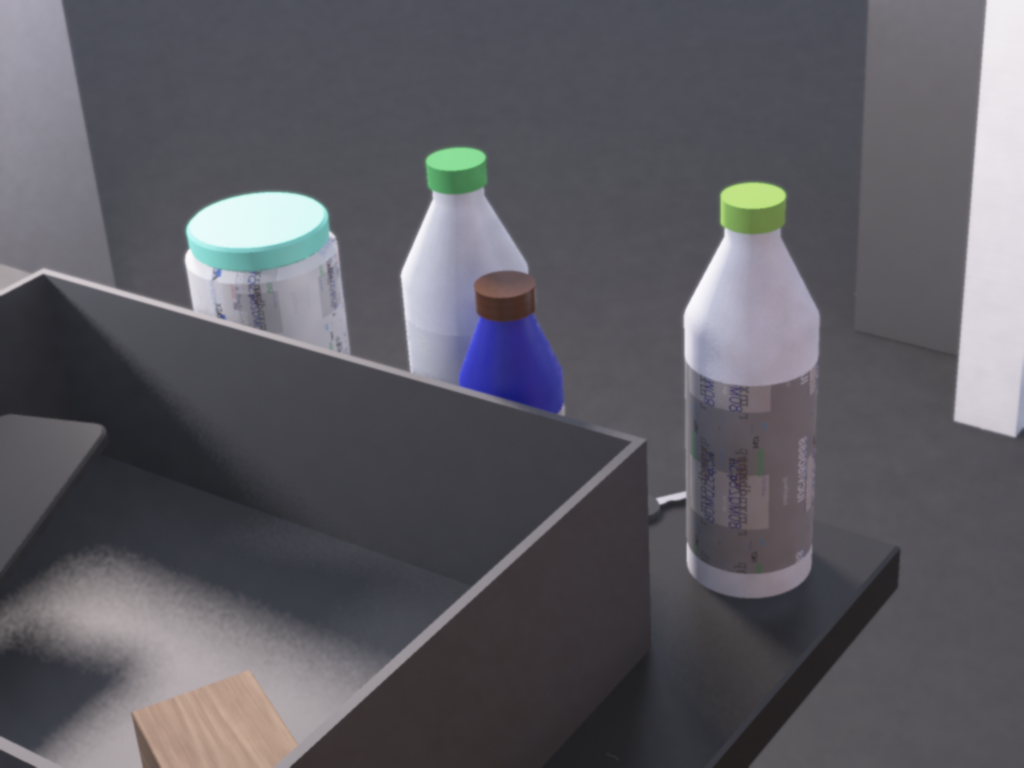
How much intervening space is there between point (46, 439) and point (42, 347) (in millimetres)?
117

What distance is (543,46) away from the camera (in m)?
4.22

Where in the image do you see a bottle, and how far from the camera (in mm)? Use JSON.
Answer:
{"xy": [751, 406], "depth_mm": 826}

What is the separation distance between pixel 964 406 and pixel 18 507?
192.5 cm

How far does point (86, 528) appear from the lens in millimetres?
968

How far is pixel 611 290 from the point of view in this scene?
9.947 ft

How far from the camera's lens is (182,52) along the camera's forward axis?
4342mm

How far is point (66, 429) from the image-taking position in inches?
35.62

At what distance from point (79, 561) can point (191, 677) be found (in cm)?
13.1

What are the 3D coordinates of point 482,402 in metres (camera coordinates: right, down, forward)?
(-0.014, 0.009, 0.835)

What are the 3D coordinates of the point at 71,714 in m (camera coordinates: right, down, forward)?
(-0.211, 0.158, 0.828)

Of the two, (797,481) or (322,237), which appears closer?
(797,481)

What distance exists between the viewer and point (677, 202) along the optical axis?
10.988 feet

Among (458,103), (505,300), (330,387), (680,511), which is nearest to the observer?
(505,300)

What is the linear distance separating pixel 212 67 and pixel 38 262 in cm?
153.1

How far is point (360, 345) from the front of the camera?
2906 millimetres

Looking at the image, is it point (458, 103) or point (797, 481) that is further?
point (458, 103)

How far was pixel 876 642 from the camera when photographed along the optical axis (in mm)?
2137
